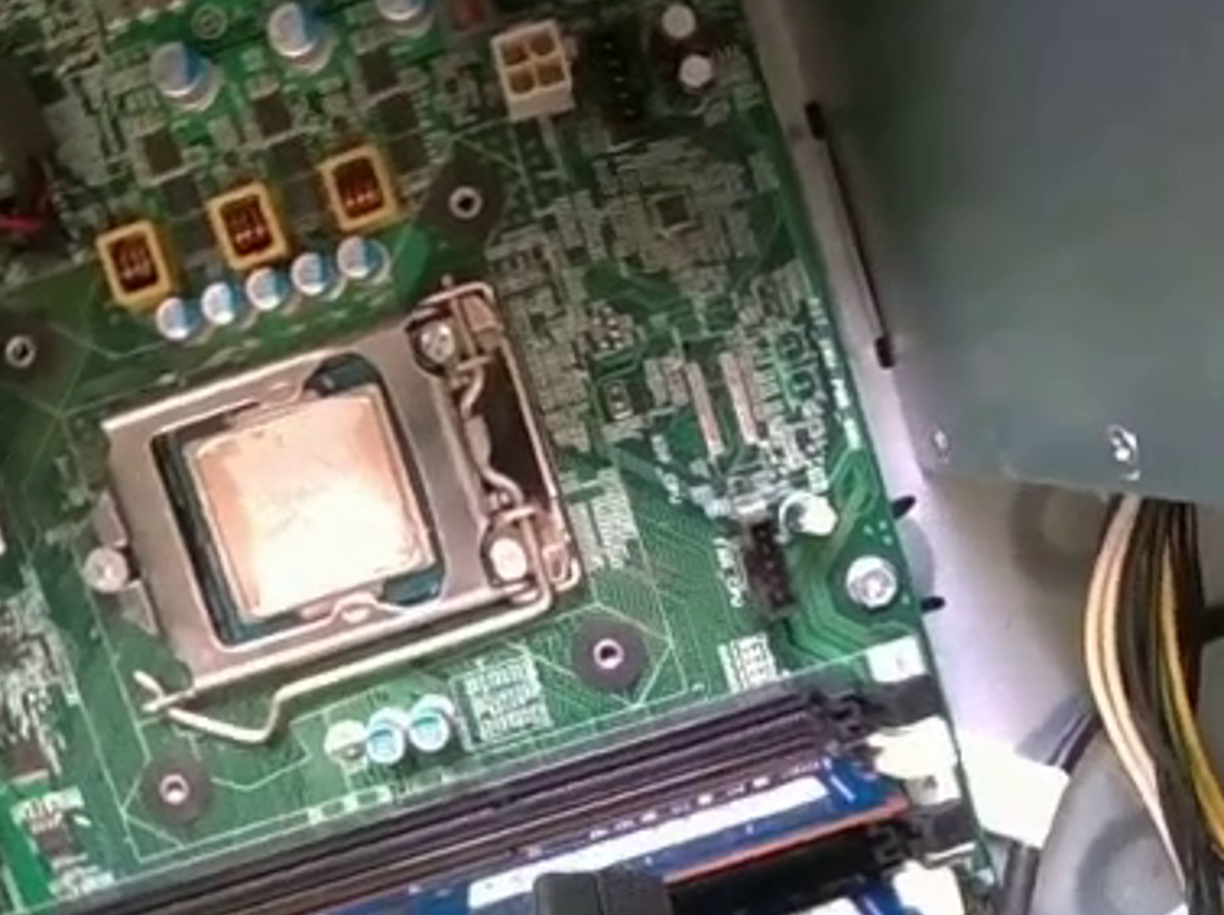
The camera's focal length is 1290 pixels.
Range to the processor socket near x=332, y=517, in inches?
8 inches.
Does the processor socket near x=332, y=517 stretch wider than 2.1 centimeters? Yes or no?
Yes.
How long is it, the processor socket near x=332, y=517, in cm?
7 centimeters.
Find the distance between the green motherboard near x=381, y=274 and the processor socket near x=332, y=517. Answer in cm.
4 centimeters.
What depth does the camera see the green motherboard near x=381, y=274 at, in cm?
20 centimeters.
